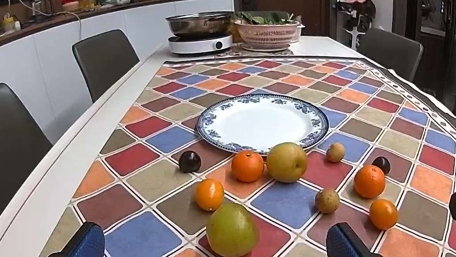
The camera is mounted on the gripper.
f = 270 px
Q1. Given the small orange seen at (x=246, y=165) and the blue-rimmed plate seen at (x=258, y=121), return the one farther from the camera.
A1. The blue-rimmed plate

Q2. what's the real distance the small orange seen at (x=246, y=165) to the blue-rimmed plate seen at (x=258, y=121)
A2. 16.1 centimeters

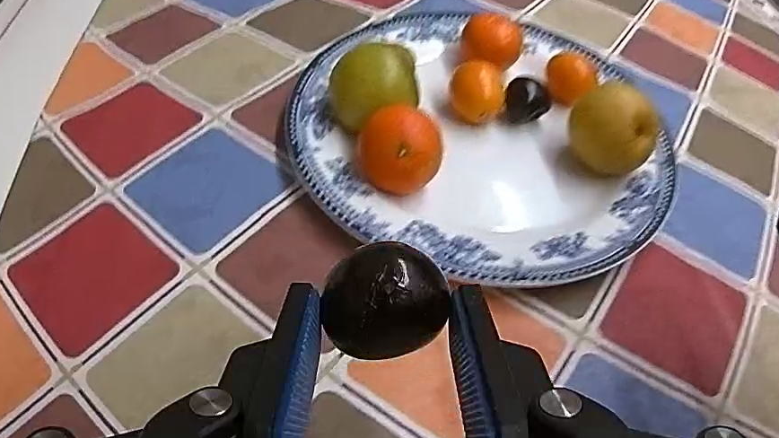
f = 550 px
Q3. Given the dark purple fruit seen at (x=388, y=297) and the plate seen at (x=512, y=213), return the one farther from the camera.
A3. The plate

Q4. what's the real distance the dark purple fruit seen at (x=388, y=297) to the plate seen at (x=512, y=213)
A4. 16.4 centimeters

